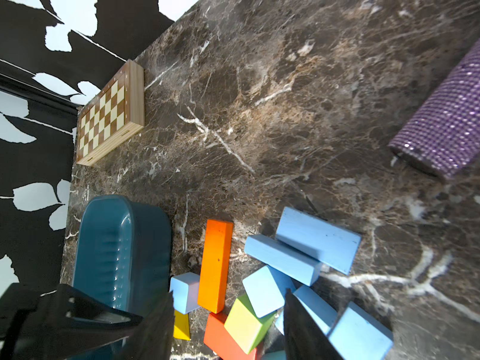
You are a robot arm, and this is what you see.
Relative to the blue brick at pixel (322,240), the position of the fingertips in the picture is lower.
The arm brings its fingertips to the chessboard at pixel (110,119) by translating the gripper 22.9 centimeters to the left, 2.0 centimeters up and 33.9 centimeters forward.
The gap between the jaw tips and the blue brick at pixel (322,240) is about 10.0 centimeters.
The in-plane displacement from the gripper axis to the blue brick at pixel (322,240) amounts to 7.5 centimeters to the right and 2.1 centimeters down.
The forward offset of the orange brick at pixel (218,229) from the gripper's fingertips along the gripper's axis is 11.7 centimeters.
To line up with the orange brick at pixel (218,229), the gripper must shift left.
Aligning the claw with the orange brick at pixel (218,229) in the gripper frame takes 1.1 centimeters to the left and 5.3 centimeters down.
